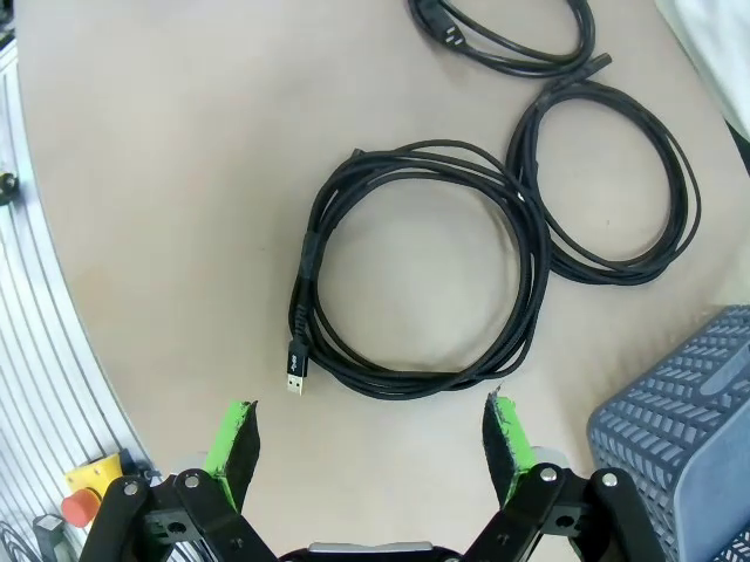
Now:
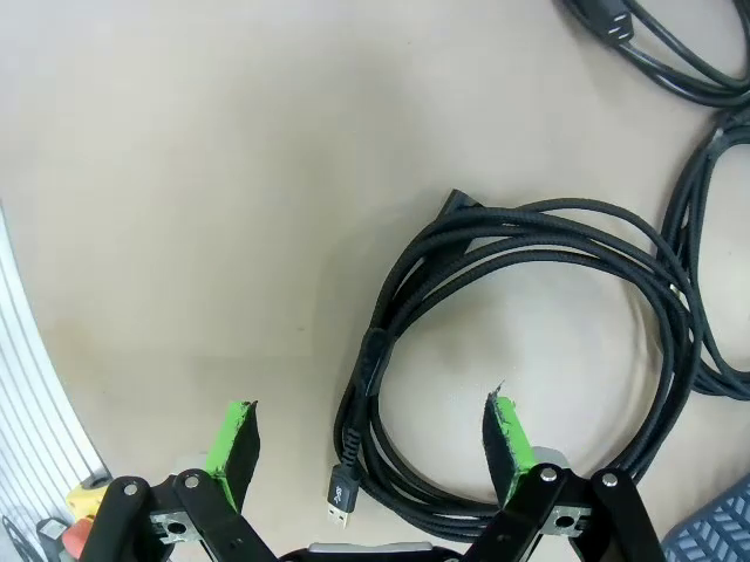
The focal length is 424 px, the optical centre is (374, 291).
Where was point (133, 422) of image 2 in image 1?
[139, 340]
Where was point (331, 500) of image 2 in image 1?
[289, 370]
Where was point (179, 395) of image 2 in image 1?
[178, 309]
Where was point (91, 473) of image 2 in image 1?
[88, 458]
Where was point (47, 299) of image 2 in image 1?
[77, 255]
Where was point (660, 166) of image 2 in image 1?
[501, 122]
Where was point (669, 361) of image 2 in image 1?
[527, 245]
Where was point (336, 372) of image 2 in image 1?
[288, 276]
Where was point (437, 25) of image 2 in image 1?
[341, 55]
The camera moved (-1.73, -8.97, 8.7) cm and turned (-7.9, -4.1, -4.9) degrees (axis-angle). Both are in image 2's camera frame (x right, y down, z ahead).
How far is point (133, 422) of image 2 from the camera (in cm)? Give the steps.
Same point in image 1: (139, 340)
Lens distortion: too large to triangulate
Depth ≈ 20.1 cm
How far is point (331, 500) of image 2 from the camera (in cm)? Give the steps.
Same point in image 1: (289, 370)
Lens distortion: too large to triangulate
Depth ≈ 18.5 cm
